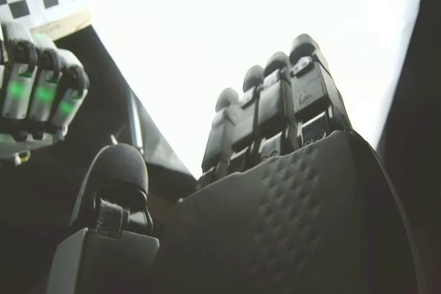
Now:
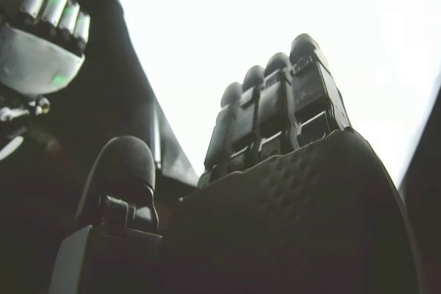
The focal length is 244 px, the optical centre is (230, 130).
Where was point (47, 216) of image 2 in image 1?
[30, 211]
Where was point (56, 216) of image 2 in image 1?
[40, 210]
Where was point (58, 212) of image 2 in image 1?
[42, 206]
